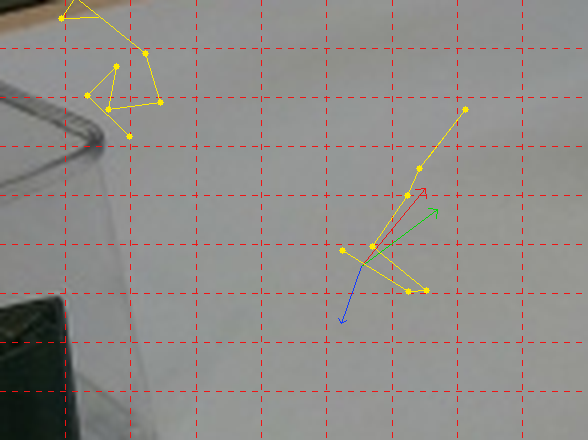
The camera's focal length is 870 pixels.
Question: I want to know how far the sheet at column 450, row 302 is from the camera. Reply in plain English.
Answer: Looking through the camera, the sheet at column 450, row 302 is about 24.7 cm away.

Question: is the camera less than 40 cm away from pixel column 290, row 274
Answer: Yep

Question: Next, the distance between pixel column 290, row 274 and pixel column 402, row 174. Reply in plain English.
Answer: Pixel column 290, row 274 and pixel column 402, row 174 sit about 7.3 cm from each other.

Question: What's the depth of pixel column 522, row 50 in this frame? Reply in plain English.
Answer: From where the picture was taken, pixel column 522, row 50 is about 42.4 cm away.

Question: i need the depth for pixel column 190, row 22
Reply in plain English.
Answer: Pixel column 190, row 22 has a depth from the camera of 48.5 cm.

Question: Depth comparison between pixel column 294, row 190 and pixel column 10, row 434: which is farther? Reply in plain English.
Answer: Between pixel column 294, row 190 and pixel column 10, row 434, the object deeper in the scene is pixel column 294, row 190.

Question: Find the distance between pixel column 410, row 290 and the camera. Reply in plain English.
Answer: Looking through the camera, pixel column 410, row 290 is about 25.3 cm away.

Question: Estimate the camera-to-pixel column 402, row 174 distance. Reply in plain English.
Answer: The estimated depth of pixel column 402, row 174 from the camera is 31.7 cm.

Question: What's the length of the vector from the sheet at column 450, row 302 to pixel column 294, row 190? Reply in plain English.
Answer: The actual distance between the sheet at column 450, row 302 and pixel column 294, row 190 is close to 8.5 cm.

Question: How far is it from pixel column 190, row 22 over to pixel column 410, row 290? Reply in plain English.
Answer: Pixel column 190, row 22 and pixel column 410, row 290 sit about 27.7 cm from each other.

